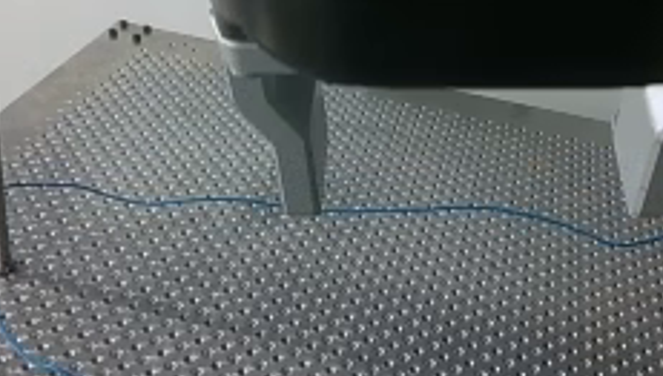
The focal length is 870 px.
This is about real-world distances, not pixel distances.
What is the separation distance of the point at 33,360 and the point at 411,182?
0.396 metres

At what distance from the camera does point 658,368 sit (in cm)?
68.1

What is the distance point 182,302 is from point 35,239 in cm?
14.3

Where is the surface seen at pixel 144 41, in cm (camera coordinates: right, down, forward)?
(-22.5, -17.8, 107.8)

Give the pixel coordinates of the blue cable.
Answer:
[153, 202]

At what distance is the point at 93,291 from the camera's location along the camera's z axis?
2.293ft

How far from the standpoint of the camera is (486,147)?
947 mm

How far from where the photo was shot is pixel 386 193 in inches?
33.53

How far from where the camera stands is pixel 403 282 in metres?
0.742

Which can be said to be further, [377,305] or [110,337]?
[377,305]

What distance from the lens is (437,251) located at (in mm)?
782

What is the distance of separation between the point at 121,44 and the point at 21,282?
44.0 cm

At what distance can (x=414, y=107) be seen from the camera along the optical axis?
100.8 centimetres

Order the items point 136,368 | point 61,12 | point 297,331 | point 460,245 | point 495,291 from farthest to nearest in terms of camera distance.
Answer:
1. point 61,12
2. point 460,245
3. point 495,291
4. point 297,331
5. point 136,368

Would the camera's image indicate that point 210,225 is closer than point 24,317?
No

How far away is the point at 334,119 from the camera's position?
3.170ft

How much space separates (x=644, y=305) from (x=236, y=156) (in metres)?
0.414

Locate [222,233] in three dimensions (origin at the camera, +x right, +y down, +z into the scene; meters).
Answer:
(-0.094, 0.040, 0.775)
